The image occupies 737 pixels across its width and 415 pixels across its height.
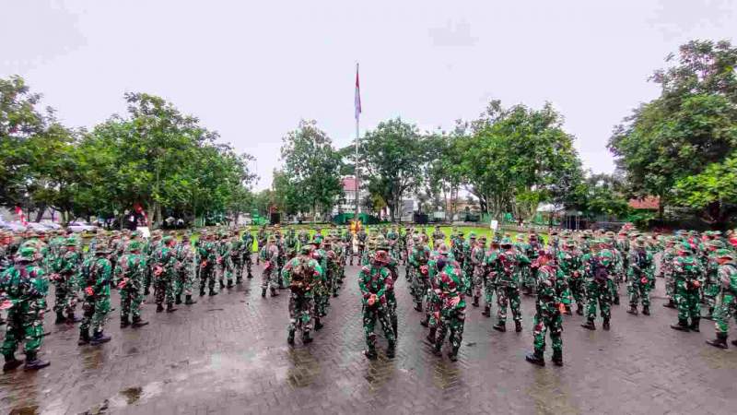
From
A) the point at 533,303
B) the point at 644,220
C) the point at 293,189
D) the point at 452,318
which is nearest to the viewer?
the point at 452,318

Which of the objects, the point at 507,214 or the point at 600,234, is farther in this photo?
the point at 507,214

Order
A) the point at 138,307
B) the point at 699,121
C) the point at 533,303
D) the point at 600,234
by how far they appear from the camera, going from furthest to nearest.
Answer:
the point at 699,121 → the point at 600,234 → the point at 533,303 → the point at 138,307

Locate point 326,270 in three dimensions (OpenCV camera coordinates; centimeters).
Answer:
(-121, 182, 898)

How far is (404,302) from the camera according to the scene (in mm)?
9875

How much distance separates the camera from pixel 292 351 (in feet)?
20.8

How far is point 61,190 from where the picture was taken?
23.5 meters

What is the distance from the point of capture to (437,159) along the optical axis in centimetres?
4941

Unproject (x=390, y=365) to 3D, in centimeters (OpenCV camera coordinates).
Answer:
(40, 291, 573)

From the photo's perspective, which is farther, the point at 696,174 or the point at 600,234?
the point at 696,174

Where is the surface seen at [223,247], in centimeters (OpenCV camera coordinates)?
(-532, 147, 1141)

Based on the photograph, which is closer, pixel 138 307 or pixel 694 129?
pixel 138 307

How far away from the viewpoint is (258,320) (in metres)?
8.18

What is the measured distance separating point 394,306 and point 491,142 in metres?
30.6

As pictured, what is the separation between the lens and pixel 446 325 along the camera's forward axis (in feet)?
19.7

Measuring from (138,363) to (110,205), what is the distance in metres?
34.4

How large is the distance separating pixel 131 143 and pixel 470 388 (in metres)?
30.1

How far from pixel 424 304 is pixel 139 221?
40.5 m

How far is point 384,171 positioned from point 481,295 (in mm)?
39346

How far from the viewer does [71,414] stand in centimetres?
433

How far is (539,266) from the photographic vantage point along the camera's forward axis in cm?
595

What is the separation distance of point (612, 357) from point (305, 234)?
1036cm

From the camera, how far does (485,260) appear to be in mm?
8070
